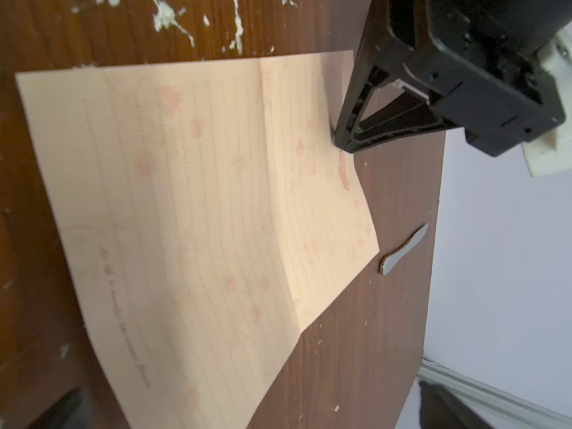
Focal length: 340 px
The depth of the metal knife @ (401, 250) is 454mm.
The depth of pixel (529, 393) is 707mm.
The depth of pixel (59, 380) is 113mm.
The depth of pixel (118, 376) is 130mm.
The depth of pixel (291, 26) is 205mm.
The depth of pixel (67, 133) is 103mm.
